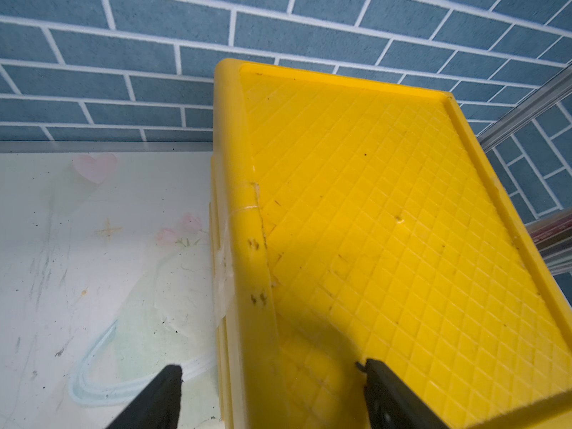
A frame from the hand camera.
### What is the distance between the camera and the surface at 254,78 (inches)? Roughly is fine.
6

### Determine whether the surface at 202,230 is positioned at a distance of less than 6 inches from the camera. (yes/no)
No.

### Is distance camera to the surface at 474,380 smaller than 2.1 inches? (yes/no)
No.

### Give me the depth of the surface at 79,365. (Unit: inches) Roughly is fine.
9

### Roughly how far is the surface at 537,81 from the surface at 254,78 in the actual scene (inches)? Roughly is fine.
26

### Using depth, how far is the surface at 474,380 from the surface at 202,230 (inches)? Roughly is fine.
12

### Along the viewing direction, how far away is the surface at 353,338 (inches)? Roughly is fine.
4

